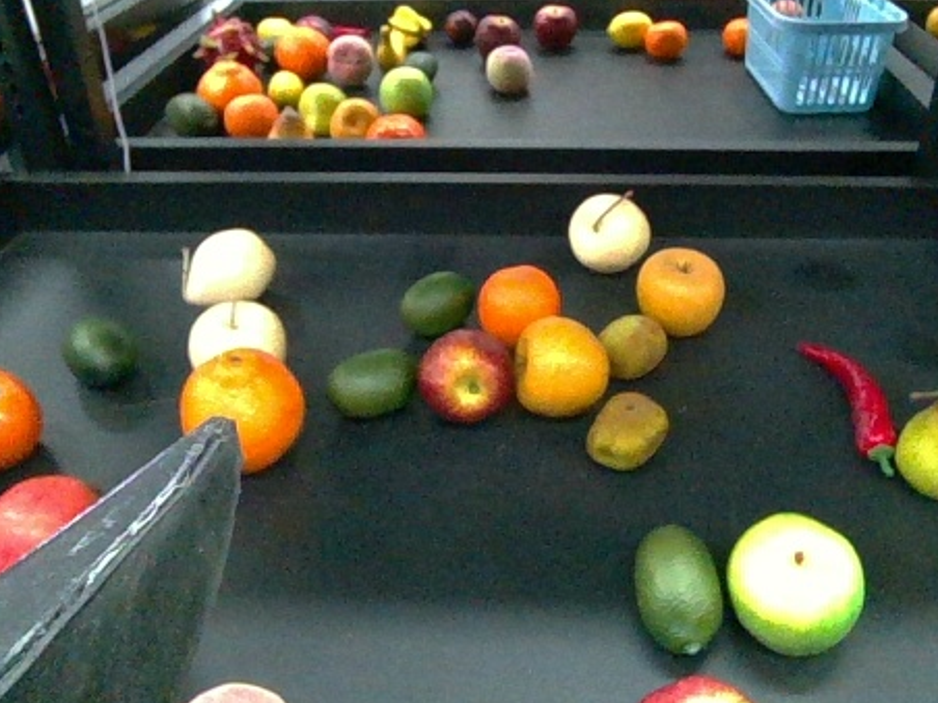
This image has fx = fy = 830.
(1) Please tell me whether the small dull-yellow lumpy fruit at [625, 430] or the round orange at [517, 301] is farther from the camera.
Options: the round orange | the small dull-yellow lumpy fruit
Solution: the round orange
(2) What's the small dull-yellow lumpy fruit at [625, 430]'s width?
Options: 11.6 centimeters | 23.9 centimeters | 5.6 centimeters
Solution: 5.6 centimeters
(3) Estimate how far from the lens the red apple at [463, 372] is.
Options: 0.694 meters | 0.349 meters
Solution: 0.694 meters
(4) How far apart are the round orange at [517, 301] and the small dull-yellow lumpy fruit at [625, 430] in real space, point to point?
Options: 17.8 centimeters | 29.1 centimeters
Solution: 17.8 centimeters
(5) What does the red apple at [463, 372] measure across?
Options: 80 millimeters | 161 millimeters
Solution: 80 millimeters
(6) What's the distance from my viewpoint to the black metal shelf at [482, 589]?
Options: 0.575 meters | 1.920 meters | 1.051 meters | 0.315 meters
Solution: 0.575 meters
